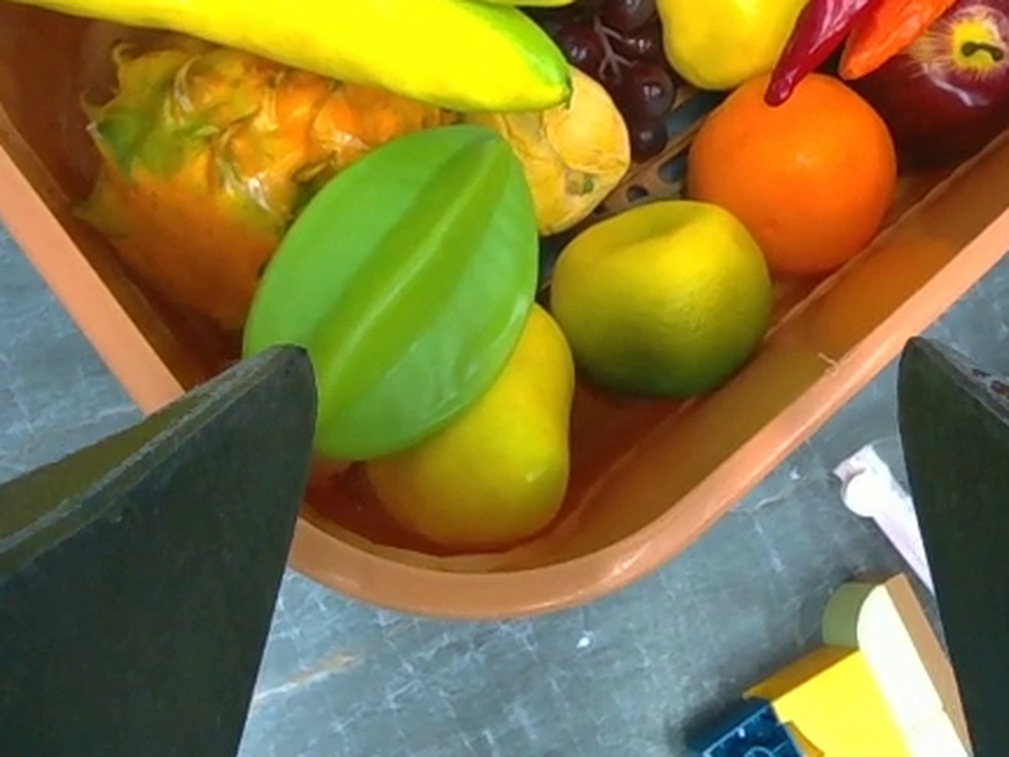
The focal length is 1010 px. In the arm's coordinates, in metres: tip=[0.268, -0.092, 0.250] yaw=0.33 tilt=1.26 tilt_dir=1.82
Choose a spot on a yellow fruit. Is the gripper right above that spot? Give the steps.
Yellow fruit: at (472, 489)
Going straight down, the gripper lands at: (491, 478)
Gap right in the image ≈ -0.004 m
Gap up in the image ≈ -0.003 m
Image right, in the arm's axes = (cos(yaw), sin(yaw)) = (cos(0.33), sin(0.33)) = (0.946, 0.324)
Image up, in the arm's axes = (-sin(yaw), cos(yaw)) = (-0.324, 0.946)
Move = gap right × image right + gap up × image up = -0.004 × (0.946, 0.324) + (-0.003) × (-0.324, 0.946) = (-0.003, -0.004) m
Goal = tip + move = (0.268, -0.092) + (-0.003, -0.004) = (0.265, -0.096) m
Length of the move = √((-0.003)² + (-0.004)²) = 0.005 m
Lined up (within 0.02 m)? 0.005 < 0.02, so yes
